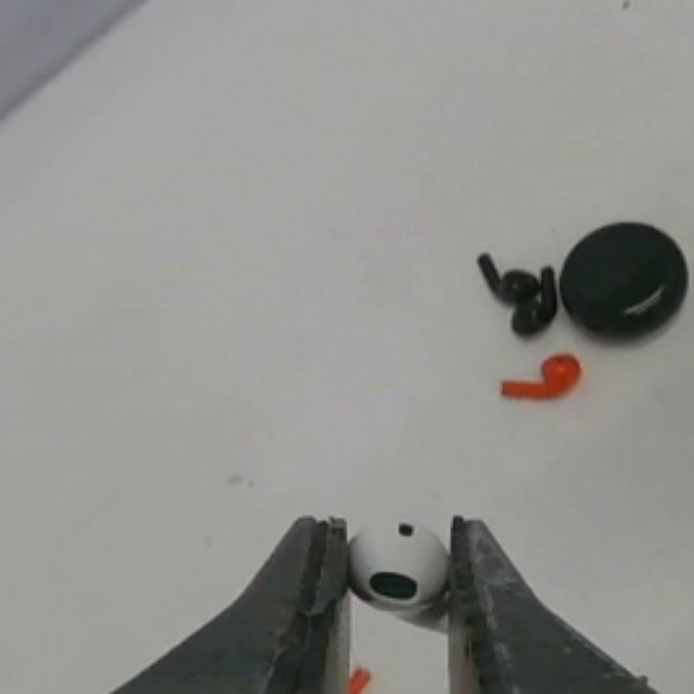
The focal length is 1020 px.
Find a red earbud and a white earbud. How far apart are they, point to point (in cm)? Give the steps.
Red earbud: pixel (545, 381), depth ~ 39.5 cm
White earbud: pixel (400, 565), depth ~ 14.3 cm
Difference across the image ~ 6.6 cm
Depth difference = 39.5 - 14.3 = 25.2 cm
Total distance = sqrt(difference across the image**2 + depth difference**2) = sqrt(6.6**2 + 25.2**2) = 26.0 cm
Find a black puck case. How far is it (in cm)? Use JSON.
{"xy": [625, 278], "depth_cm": 38.9}
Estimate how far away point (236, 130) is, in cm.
51.3
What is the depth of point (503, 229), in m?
0.44
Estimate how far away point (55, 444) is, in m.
0.47
